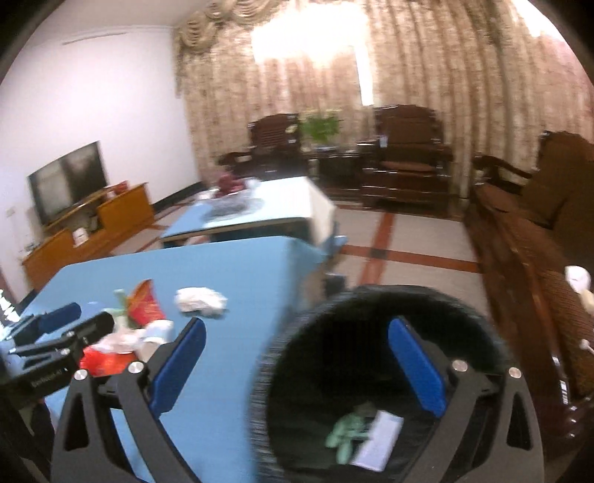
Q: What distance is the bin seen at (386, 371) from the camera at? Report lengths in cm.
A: I'd say 36.2 cm.
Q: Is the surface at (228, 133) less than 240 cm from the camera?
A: no
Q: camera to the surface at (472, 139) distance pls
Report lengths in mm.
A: It's about 1723 mm away.
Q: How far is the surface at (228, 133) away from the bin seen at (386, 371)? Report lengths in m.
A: About 3.687 m.
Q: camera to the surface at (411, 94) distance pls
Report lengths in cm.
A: Depth: 182.1 cm.
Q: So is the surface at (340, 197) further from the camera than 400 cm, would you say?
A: no
